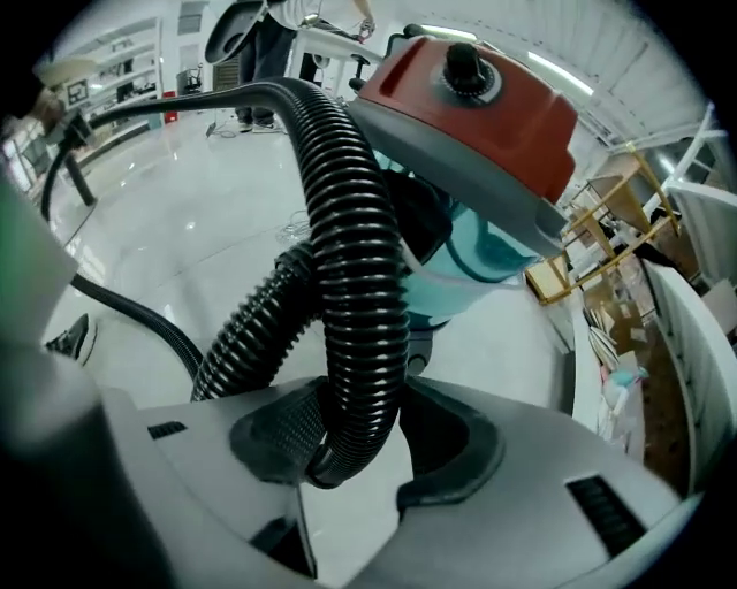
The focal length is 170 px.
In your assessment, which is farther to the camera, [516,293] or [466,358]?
[516,293]

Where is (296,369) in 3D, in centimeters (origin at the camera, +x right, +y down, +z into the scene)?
(-12.4, 14.1, 28.6)

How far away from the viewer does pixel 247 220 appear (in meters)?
0.424

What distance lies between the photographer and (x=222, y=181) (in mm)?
492

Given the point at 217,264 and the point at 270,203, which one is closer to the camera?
the point at 217,264

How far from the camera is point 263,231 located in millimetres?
418

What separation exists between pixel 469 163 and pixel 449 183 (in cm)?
1.7

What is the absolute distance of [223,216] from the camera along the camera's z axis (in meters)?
0.410

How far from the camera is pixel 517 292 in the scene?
619 mm

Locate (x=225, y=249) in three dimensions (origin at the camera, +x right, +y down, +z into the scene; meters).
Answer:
(-0.351, -0.107, 0.361)

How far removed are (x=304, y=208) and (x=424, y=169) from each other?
50.7 centimetres

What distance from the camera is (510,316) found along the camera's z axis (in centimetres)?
52.3

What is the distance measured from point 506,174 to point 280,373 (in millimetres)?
375

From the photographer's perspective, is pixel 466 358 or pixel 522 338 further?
pixel 522 338

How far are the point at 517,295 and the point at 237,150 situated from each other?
5.109 feet

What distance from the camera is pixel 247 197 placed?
1.554ft

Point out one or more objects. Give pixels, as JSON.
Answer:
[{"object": "hose", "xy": [357, 229]}]

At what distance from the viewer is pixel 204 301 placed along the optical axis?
28.9cm
